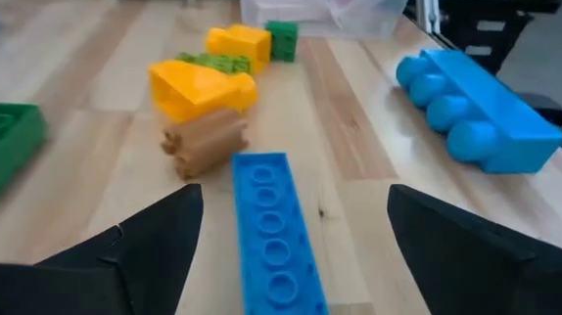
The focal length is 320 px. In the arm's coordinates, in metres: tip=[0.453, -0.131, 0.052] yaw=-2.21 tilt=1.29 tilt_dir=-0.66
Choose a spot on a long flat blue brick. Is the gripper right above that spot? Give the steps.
Long flat blue brick: at (274, 234)
Spot straight below the gripper: (287, 272)
Gap right in the picture ≈ -0.006 m
Gap up in the picture ≈ 0.018 m
Picture right, in the arm's axes = (cos(yaw), sin(yaw)) = (cos(-2.21), sin(-2.21)) = (-0.597, -0.803)
Picture up, in the arm's axes = (-sin(yaw), cos(yaw)) = (0.803, -0.597)
Move = gap right * picture right + gap up * picture up = -0.006 * (-0.597, -0.803) + 0.018 * (0.803, -0.597) = (0.018, -0.006) m
Goal = tip + move = (0.453, -0.131) + (0.018, -0.006) = (0.471, -0.137) m
Distance to move = sqrt(0.018^2 + (-0.006)^2) = 0.019 m
Lined up (within 0.02 m)? 0.019 < 0.02, so yes
